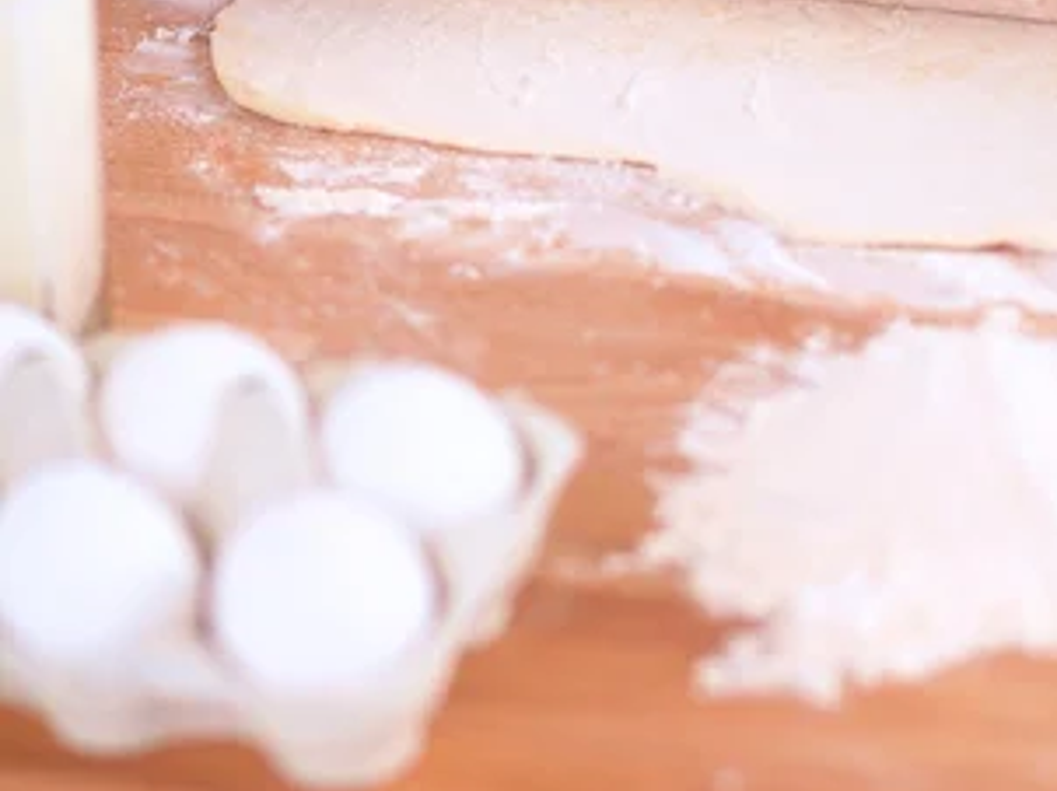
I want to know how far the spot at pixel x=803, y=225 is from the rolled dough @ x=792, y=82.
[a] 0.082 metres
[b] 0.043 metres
[a] 0.082 metres

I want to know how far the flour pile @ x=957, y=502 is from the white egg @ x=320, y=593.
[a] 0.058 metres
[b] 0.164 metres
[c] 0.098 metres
[b] 0.164 metres

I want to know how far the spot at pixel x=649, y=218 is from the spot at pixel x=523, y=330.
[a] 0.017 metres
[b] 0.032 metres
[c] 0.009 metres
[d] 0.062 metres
[d] 0.062 metres

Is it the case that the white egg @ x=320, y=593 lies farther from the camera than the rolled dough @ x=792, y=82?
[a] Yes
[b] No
[b] No

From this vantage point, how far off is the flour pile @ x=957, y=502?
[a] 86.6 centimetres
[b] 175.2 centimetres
[a] 86.6 centimetres

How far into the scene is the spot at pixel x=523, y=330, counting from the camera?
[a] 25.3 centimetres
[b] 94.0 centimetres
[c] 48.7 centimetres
[b] 94.0 centimetres

